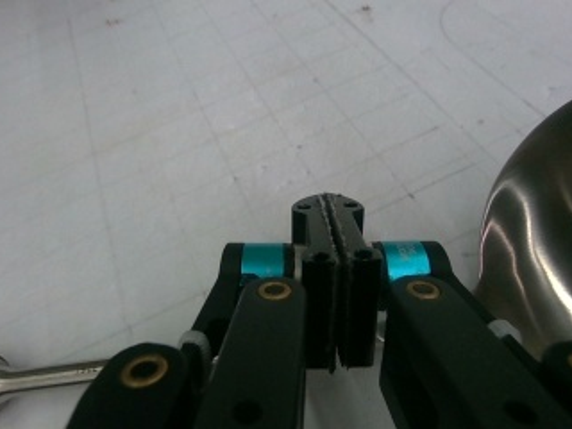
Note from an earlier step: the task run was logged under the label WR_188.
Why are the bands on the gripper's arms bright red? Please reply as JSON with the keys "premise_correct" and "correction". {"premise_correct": false, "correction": "The bands on the gripper's arms are teal blue, not red."}
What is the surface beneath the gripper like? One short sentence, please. It is a flat, whitish surface with faint lines and small marks on it.
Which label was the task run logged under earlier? WR_188
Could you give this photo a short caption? Closed black gripper above a pale surface
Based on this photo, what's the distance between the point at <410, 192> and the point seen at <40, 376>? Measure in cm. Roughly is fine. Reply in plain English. Straight line: 12 centimetres.
